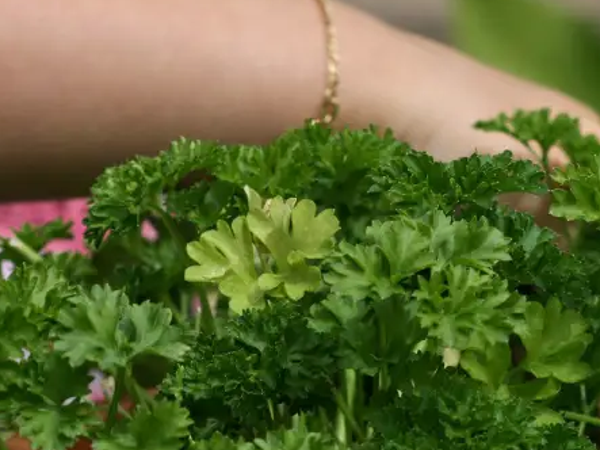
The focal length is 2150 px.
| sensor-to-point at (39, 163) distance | 71.1 centimetres |
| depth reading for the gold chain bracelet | 73.1 centimetres |
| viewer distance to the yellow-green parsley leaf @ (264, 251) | 59.4 centimetres |
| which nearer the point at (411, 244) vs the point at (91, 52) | the point at (411, 244) |
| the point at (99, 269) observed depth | 64.9 centimetres |
